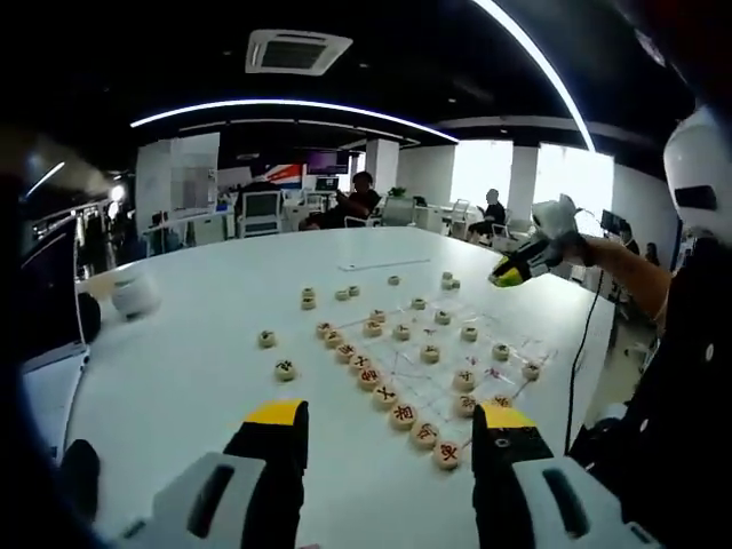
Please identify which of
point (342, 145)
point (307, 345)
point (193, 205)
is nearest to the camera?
point (307, 345)

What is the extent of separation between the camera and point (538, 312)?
0.459 m

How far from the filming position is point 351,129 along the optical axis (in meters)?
4.779

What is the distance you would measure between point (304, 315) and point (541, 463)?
38.4cm

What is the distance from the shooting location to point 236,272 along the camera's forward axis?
0.540 m

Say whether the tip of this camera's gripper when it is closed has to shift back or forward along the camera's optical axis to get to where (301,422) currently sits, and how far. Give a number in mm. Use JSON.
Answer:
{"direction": "back", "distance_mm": 32}

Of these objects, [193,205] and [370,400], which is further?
[193,205]

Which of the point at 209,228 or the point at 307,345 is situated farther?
the point at 209,228

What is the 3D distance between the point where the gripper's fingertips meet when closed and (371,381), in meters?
0.133

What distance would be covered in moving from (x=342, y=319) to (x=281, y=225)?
2.588m

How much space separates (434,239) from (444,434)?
0.980 metres

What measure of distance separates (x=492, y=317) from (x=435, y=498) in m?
0.352

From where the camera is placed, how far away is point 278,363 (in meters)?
0.257

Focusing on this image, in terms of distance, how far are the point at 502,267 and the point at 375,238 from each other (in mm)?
661

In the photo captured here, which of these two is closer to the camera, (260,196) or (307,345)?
(307,345)

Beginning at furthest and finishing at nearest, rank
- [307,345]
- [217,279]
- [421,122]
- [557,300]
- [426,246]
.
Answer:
[421,122] > [426,246] > [557,300] > [217,279] > [307,345]

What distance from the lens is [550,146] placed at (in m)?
2.998

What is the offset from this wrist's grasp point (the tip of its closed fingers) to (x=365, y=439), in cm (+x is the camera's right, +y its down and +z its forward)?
(-1.4, 8.1, 6.7)

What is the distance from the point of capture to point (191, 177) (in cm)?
243.3

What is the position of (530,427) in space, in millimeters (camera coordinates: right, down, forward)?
(60, 54, 75)

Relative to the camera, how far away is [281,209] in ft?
8.035

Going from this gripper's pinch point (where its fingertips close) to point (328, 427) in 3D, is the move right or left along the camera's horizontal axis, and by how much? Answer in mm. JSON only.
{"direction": "left", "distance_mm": 49}

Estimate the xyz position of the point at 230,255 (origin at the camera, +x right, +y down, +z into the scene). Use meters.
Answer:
(-0.506, -0.131, 0.673)

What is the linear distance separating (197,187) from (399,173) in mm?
5180

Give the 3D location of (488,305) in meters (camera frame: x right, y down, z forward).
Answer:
(0.219, 0.022, 0.470)

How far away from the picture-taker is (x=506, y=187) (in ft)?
13.228

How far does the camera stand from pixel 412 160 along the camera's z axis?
227.07 inches
